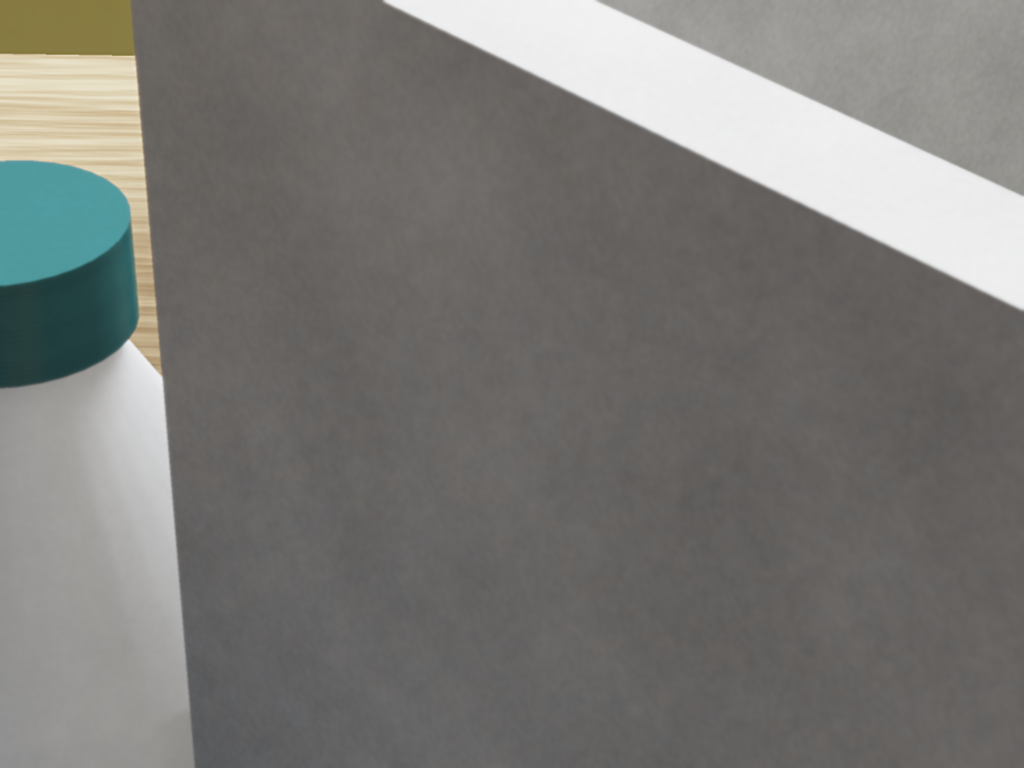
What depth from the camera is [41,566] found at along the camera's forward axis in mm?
435

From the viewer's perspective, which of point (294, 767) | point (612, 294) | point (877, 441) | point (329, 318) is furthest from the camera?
point (294, 767)

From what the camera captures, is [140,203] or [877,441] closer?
[877,441]

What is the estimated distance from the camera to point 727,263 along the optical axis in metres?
0.327

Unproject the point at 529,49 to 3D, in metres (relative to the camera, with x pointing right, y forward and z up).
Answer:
(0.002, 0.342, 0.030)

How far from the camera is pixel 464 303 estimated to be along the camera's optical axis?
0.359 m

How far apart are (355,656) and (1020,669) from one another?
100 mm

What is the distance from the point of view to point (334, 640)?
1.312 ft

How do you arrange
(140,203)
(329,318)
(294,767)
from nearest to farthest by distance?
(329,318)
(294,767)
(140,203)

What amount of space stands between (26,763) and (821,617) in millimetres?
132

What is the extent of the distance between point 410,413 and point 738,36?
3.01 inches

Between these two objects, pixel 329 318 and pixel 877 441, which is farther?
pixel 329 318

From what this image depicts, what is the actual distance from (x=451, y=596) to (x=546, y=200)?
0.172 feet

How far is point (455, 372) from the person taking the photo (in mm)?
365

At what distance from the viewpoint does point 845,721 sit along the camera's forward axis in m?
0.338

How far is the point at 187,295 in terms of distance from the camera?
1.304 ft

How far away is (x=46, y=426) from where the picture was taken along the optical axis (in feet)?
1.429

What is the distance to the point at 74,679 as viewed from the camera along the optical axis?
43.6 cm

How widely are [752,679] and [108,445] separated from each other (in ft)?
0.381

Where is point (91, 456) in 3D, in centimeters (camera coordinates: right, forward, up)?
(-4.7, 43.7, -0.8)

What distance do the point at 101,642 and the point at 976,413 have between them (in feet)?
0.506

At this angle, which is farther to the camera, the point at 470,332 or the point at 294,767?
the point at 294,767

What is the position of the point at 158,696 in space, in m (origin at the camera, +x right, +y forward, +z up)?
(-0.040, 0.439, -0.035)
